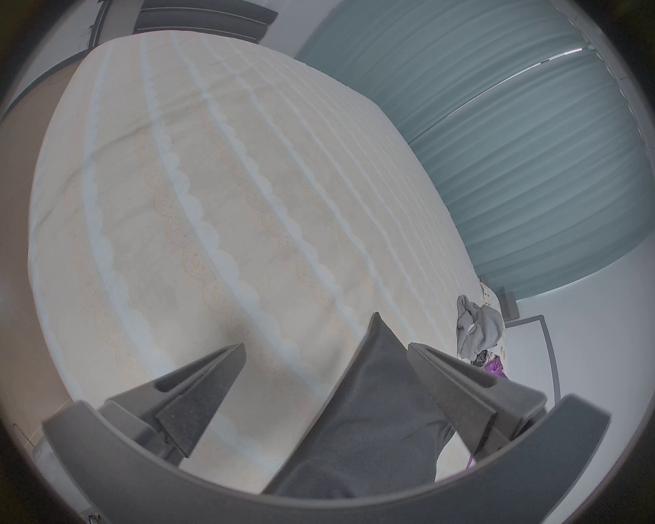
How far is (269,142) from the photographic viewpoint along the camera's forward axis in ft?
0.640

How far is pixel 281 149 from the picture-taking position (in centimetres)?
20.5

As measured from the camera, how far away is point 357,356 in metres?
0.172

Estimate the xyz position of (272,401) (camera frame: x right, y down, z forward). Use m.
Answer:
(-0.041, 0.105, 0.108)

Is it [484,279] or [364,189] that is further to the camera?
[484,279]

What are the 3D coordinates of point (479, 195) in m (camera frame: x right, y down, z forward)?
(1.170, -0.513, 1.042)

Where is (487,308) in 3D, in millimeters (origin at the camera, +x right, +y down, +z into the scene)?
(487, 142, 412)

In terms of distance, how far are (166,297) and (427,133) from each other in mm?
1656

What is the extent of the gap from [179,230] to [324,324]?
0.147m

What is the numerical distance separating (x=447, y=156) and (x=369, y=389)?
157.0cm

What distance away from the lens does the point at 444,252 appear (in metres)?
0.530

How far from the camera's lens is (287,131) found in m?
0.223

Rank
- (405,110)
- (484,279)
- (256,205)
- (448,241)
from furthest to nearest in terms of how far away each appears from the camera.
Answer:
(484,279) → (405,110) → (448,241) → (256,205)

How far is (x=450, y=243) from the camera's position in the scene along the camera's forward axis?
2.195 ft

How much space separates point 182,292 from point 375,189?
0.342 meters

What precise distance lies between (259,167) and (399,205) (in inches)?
12.67

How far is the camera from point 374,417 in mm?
139

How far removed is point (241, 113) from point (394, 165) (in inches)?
18.27

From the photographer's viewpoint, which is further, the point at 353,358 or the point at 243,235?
the point at 353,358

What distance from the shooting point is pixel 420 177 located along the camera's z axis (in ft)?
2.353

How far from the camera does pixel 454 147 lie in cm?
99.7

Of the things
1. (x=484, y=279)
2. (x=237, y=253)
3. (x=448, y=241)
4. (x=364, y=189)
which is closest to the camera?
(x=237, y=253)

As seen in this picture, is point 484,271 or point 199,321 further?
point 484,271
